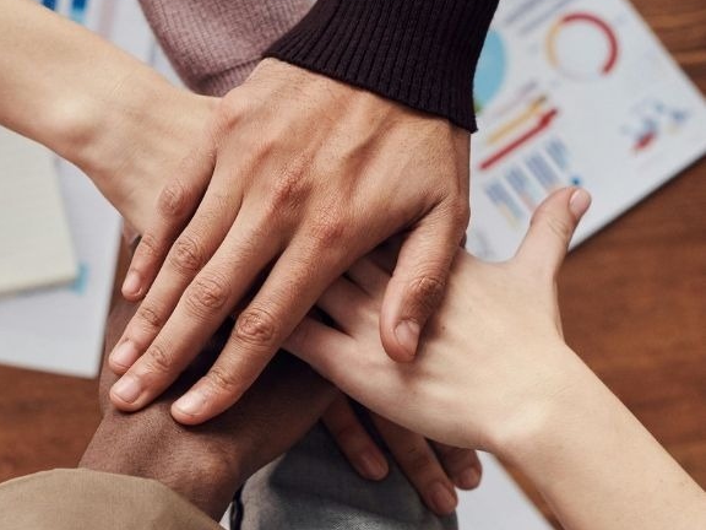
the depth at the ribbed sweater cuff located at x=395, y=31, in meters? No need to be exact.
It's 0.81 m away.
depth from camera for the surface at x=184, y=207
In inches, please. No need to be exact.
Somewhere near 32 in.
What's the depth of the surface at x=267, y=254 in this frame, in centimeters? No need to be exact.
Looks like 81 cm.
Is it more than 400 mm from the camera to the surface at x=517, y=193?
yes
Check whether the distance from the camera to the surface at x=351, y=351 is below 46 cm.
no
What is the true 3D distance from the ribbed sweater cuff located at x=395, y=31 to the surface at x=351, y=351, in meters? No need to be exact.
About 0.14 m apart.
